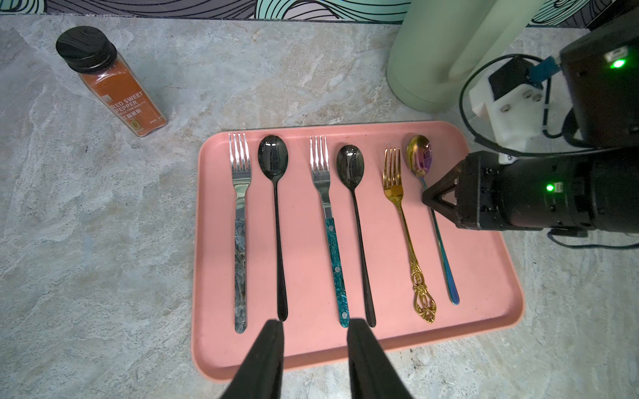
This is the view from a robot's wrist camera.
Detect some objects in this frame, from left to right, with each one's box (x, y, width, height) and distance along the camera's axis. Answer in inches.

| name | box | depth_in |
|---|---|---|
| red pepper spice bottle | [56, 26, 111, 111] | 8.3 |
| pink tray | [192, 122, 332, 260] | 10.9 |
| silver fork | [229, 133, 22, 200] | 11.7 |
| black spoon | [258, 135, 30, 187] | 11.3 |
| silver fork | [310, 136, 39, 192] | 12.2 |
| black spoon | [336, 145, 40, 183] | 11.7 |
| gold fork | [383, 148, 53, 175] | 10.4 |
| light green pitcher | [387, 0, 157, 112] | 10.7 |
| iridescent spoon | [406, 135, 54, 170] | 12.4 |

